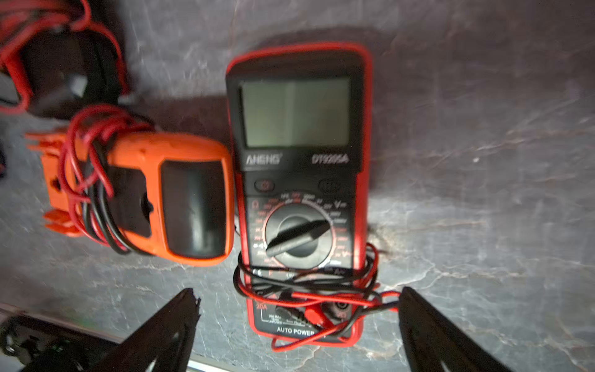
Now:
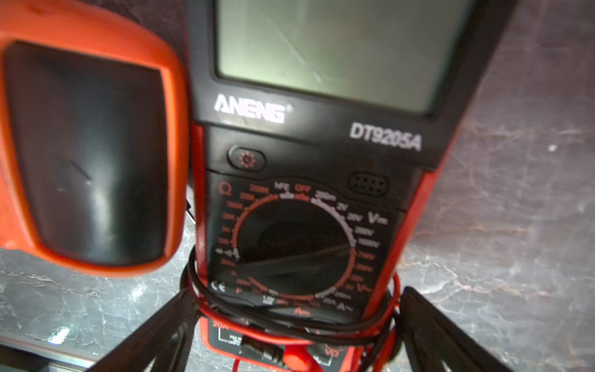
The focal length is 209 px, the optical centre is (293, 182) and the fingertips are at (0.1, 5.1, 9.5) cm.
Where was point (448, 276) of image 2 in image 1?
[428, 266]
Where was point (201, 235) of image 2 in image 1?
[244, 238]
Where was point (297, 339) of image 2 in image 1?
[311, 297]
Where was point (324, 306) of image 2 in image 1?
[326, 273]
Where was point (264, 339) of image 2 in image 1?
[290, 305]
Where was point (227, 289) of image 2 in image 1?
[263, 273]
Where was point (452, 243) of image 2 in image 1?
[423, 238]
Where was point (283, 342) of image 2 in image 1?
[303, 305]
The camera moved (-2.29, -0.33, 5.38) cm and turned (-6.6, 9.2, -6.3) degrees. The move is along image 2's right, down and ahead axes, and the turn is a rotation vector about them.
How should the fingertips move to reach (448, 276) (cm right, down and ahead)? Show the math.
Same point in image 1: (428, 266)
Lens distortion: small
With the camera's turn undone = (428, 266) rotated by (6.6, -9.2, 6.3) degrees = (373, 245)
Disparity in x = 373 - 448 = -75 px
Pixels from centre = 373 - 293 = 80 px
Depth = (focal length × move right - pixels from centre × move ahead) / disparity = (209 × (-2.29) - 80 × 5.38) / (-75) = (-478.61 - 430.4) / (-75) = -909.01 / (-75) = 12.1 cm
Right of the camera ≈ 9.0 cm
Down from the camera ≈ 5.1 cm
Offset = (right, down, depth) - fingertips = (9.0, 5.1, 12.1) - (0.1, 5.1, 9.5) = (8.9, 0.0, 2.6) cm
Is that point where the fingertips would close? no
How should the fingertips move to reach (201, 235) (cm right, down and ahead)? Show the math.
Same point in image 1: (244, 238)
Lens distortion: small
With the camera's turn undone = (244, 238) rotated by (6.6, -9.2, 6.3) degrees = (204, 207)
Disparity in y = 207 - 235 = -28 px
Pixels from centre = 207 - 182 = 25 px
Depth = (focal length × move down - pixels from centre × move ahead) / disparity = (209 × (-0.33) - 25 × 5.38) / (-28) = (-68.97 - 134.5) / (-28) = -203.47 / (-28) = 7.3 cm
Right of the camera = (x - centre x) × depth / focal length = (201 - 293) × 7.3 / 209 = -3.2 cm
Down from the camera = (y - centre y) × depth / focal length = (235 - 182) × 7.3 / 209 = 1.9 cm
Offset = (right, down, depth) - fingertips = (-3.2, 1.9, 7.3) - (0.1, 5.1, 9.5) = (-3.3, -3.2, -2.2) cm
Is that point where the fingertips would close? no
